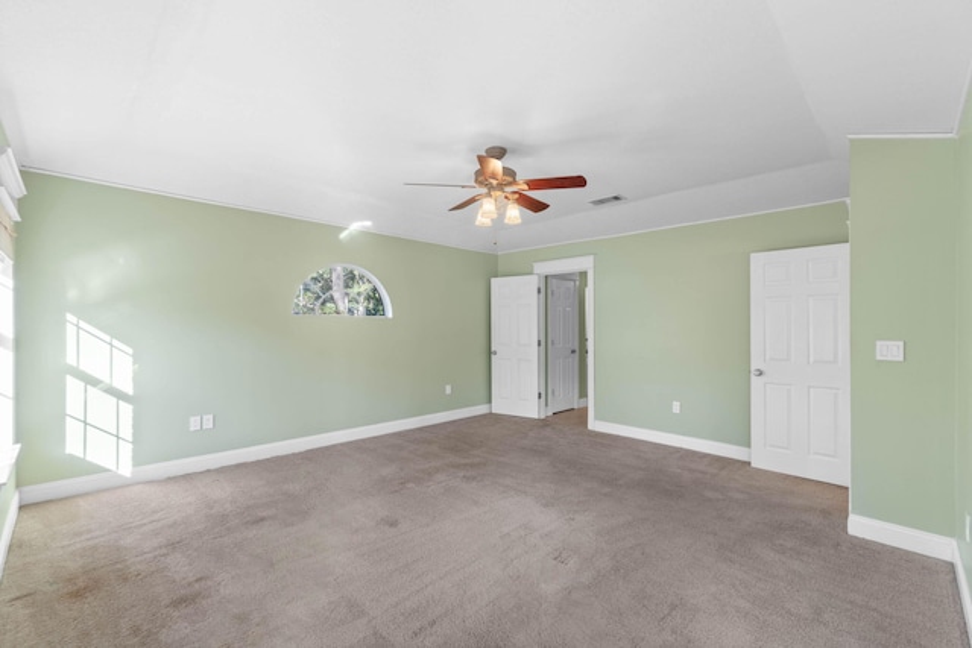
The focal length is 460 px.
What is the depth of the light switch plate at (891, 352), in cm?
264.6
